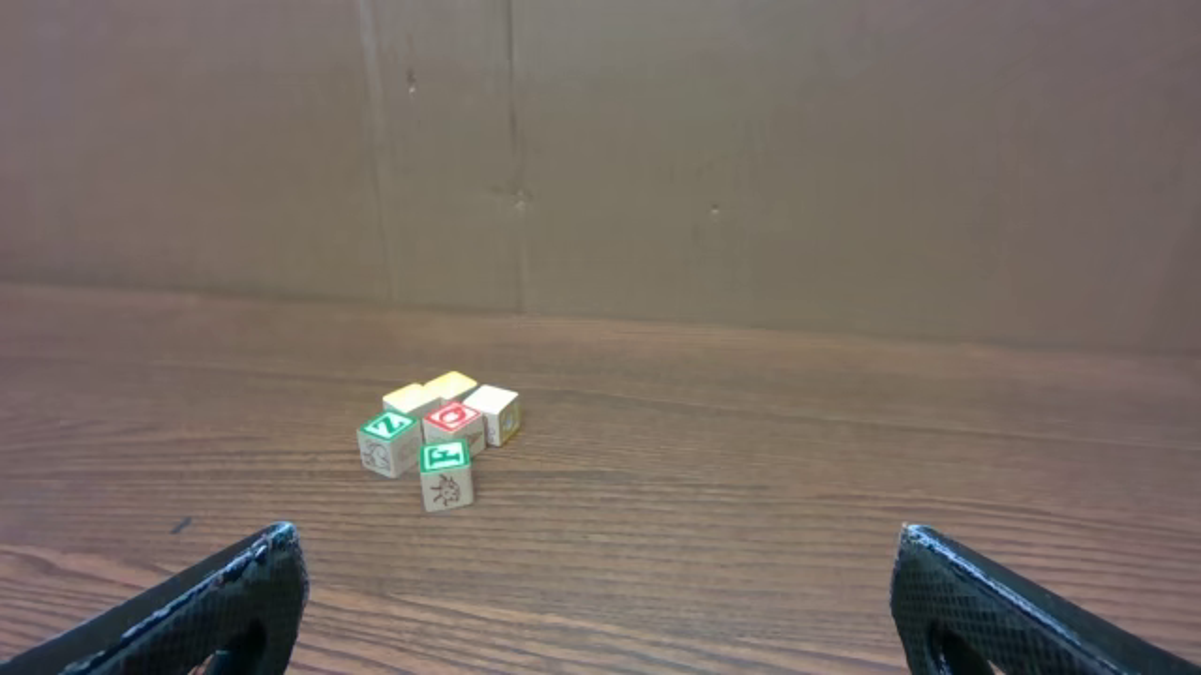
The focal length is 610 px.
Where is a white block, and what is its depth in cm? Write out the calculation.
Position in the image: (389, 434)
Edges: (390, 411), (390, 477)
Size in pixels = 477 - 411 = 66 px
Physical size ≈ 4.4 cm
Depth = focal length · physical size / size in pixels = 610 · 4.4 / 66 = 40.7 cm
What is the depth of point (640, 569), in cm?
33.2
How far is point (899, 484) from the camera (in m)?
0.39
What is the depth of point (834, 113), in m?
0.53
